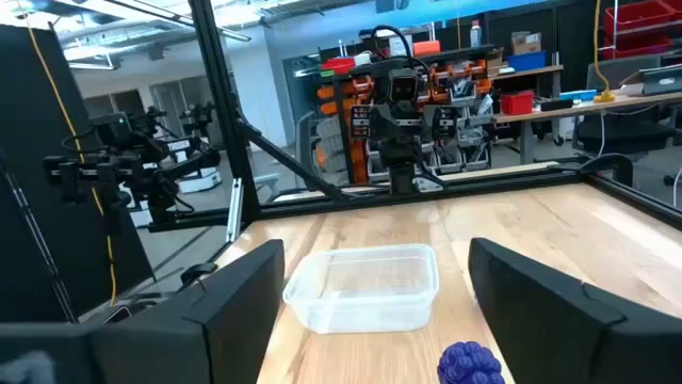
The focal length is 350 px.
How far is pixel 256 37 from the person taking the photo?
4.475m

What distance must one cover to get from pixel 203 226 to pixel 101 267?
2.042 metres

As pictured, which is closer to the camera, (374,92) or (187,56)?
(374,92)

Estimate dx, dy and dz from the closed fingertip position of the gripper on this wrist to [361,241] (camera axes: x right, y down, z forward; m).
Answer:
(0.024, 0.066, 0.502)

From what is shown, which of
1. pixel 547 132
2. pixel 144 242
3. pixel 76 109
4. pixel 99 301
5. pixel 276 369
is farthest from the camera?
pixel 547 132

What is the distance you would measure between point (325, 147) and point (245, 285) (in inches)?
108.60

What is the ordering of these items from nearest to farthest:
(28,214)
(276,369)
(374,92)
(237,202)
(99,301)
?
(276,369), (374,92), (237,202), (28,214), (99,301)

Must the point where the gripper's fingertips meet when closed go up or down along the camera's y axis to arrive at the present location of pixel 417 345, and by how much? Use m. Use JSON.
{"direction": "down", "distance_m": 0.136}

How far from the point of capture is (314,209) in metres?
0.797

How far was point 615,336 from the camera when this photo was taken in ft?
0.179

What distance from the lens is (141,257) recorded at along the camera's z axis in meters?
2.700

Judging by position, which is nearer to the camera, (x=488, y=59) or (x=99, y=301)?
(x=488, y=59)

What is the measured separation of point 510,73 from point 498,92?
1281mm

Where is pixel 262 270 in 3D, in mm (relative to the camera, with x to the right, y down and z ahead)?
(-20, 19, 85)

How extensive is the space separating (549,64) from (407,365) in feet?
13.232

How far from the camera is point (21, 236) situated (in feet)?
6.396

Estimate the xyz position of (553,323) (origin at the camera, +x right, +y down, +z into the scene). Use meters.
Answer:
(0.042, 0.026, 0.068)

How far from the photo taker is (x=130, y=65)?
4.210 m

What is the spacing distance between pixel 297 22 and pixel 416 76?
4.382m

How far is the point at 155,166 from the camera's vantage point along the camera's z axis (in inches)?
33.47

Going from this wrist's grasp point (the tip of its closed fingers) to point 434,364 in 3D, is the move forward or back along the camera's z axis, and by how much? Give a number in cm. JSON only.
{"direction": "forward", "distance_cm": 21.4}

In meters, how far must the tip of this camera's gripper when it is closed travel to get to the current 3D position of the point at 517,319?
0.044

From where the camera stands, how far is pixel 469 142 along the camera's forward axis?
2.049 m

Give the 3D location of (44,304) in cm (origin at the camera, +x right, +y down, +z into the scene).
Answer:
(-176.8, 65.7, 202.4)

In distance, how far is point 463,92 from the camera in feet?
6.620

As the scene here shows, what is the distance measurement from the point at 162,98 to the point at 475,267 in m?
4.930

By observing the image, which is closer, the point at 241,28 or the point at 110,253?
the point at 110,253
